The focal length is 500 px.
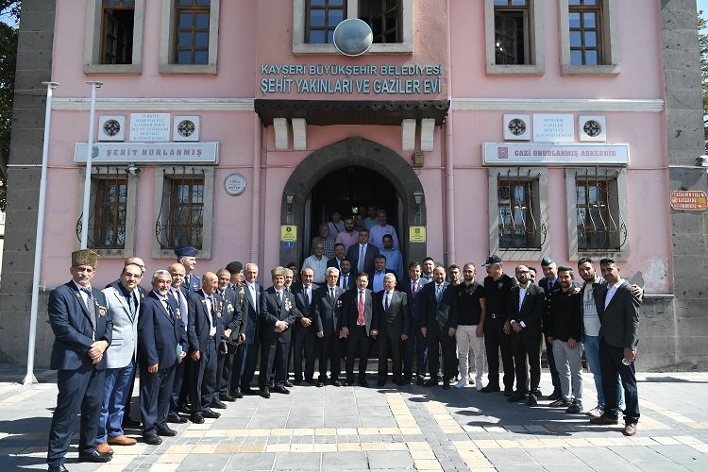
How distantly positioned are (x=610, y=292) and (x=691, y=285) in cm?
463

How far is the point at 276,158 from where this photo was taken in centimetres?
970

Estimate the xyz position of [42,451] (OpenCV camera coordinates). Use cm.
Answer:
(-312, 216, 506)

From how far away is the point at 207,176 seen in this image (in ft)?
31.6

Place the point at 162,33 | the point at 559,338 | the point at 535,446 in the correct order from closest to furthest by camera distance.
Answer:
the point at 535,446 → the point at 559,338 → the point at 162,33

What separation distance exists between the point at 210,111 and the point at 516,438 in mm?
7724

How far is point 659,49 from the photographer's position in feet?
32.1

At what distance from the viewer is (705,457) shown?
16.1 feet

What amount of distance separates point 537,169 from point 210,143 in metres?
6.24

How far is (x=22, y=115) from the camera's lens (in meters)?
9.76

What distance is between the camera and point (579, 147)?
9492 mm

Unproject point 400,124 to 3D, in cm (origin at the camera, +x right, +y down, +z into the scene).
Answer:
(88, -211, 950)

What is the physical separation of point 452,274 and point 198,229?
491 centimetres

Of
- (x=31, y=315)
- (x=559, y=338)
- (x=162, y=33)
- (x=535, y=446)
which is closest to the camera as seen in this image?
(x=535, y=446)

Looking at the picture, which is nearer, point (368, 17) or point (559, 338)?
point (559, 338)

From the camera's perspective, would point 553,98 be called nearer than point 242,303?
No

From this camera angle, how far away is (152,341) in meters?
5.38

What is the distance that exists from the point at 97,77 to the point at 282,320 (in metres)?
6.32

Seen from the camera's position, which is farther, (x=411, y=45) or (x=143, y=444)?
(x=411, y=45)

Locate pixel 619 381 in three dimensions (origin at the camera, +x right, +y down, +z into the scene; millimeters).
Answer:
(3212, 1763, 6098)

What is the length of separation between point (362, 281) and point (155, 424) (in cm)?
360

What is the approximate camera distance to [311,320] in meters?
7.99

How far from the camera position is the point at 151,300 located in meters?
5.51
